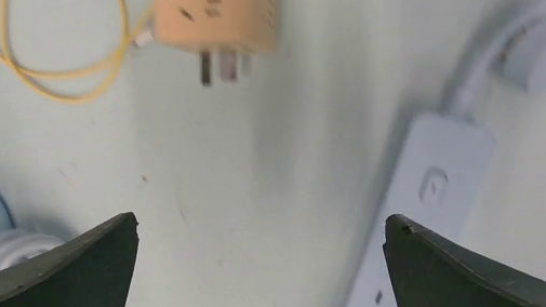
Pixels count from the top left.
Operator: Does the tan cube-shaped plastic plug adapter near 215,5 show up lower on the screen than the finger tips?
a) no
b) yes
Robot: a
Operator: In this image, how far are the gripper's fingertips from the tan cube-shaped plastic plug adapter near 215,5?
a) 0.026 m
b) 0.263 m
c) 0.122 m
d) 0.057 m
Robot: c
